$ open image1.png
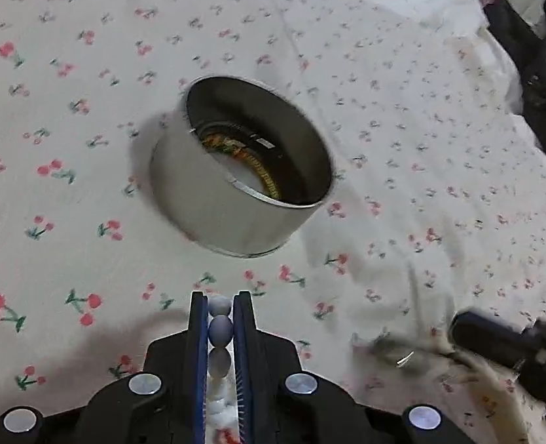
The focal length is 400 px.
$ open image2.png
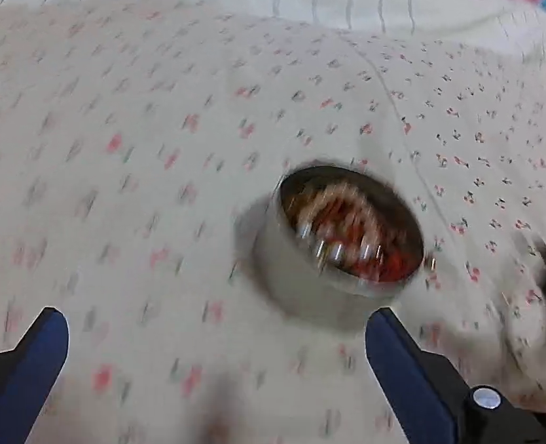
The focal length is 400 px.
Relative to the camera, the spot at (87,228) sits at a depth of 213 mm.
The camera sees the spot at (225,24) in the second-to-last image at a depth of 336 mm.
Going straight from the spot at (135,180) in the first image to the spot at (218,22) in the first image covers 202 mm.
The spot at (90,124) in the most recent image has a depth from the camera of 257 mm.
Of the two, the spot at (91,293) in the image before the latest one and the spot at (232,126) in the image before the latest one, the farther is the spot at (232,126) in the image before the latest one.
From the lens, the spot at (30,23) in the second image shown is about 329 mm away.
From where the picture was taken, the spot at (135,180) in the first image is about 210 mm away.
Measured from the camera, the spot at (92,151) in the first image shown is 200 mm away.
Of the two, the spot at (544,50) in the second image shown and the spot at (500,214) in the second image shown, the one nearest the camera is the spot at (500,214) in the second image shown.
